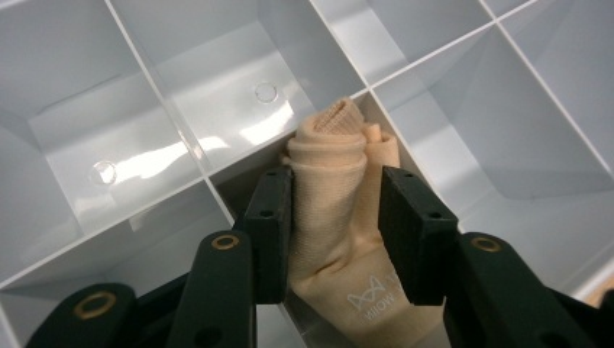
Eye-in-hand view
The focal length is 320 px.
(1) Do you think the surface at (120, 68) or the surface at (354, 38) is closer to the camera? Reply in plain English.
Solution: The surface at (120, 68) and the surface at (354, 38) differ in depth, and the closer of them is the surface at (120, 68).
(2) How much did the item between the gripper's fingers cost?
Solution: Can't tell from the photo.
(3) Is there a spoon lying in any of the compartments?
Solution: No, there's no spoon.
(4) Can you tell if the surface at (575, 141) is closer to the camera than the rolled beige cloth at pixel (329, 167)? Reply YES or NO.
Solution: NO
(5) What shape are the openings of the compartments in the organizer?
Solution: The compartment openings are rectangular.
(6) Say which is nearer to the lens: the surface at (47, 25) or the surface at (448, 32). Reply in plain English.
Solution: Of the surface at (47, 25) and the surface at (448, 32), the shallower in depth is the surface at (47, 25).
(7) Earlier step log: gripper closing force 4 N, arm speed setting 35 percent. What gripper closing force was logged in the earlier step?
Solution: The logged gripper closing force was 4 N.
